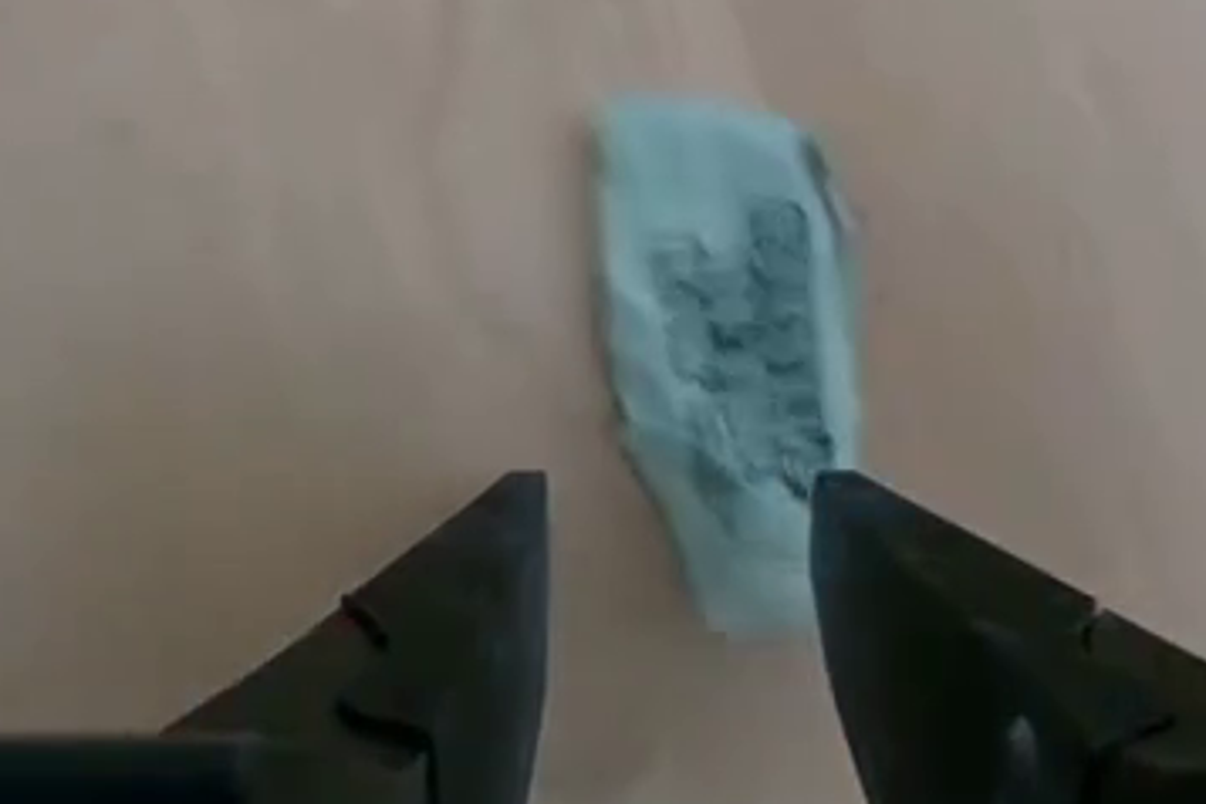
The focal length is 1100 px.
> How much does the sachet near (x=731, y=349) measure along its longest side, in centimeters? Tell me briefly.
Measured along its longest side, the sachet near (x=731, y=349) is about 5.9 centimeters.
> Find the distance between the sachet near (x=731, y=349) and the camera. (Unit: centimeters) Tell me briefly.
The sachet near (x=731, y=349) sits 11.9 centimeters from the camera.
